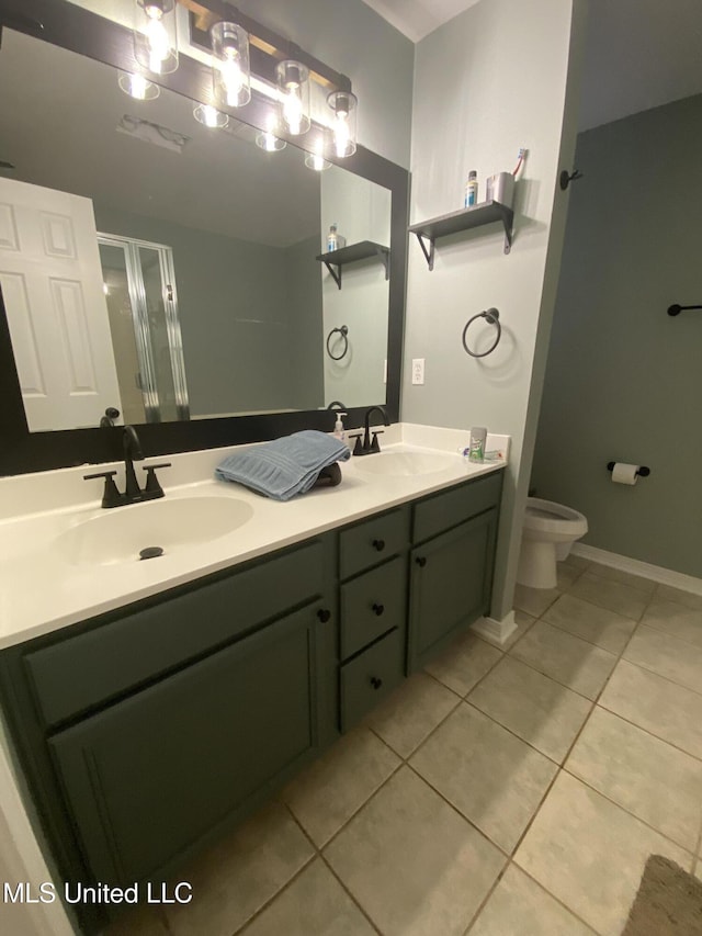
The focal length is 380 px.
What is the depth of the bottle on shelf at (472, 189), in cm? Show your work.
Opposite edges: (472, 170), (470, 207)
Actual size ≈ 13.7 cm
Apparent size = √((472 − 470)² + (207 − 170)²) = 37 px
Depth = focal length × actual size / apparent size = 380 × 13.7 / 37 = 140.7 cm
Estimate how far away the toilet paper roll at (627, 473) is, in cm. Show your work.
Opposite edges: (611, 476), (639, 476)
Actual size ≈ 16.1 cm
Apparent size = 639 − 611 = 28 px
Depth = focal length × actual size / apparent size = 380 × 16.1 / 28 = 218.5 cm
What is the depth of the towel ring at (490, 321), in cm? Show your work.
Opposite edges: (481, 311), (481, 359)
Actual size ≈ 18.8 cm
Apparent size = 359 − 311 = 48 px
Depth = focal length × actual size / apparent size = 380 × 18.8 / 48 = 148.8 cm
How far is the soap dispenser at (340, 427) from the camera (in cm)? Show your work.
Opposite edges: (339, 413), (341, 441)
Actual size ≈ 11.8 cm
Apparent size = √((341 − 339)² + (441 − 413)²) = 28 px
Depth = focal length × actual size / apparent size = 380 × 11.8 / 28 = 160.1 cm
